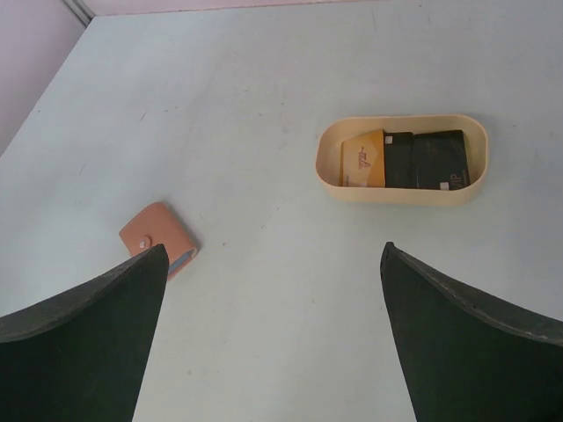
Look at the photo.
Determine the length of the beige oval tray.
0.189 m
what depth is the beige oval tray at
0.478 m
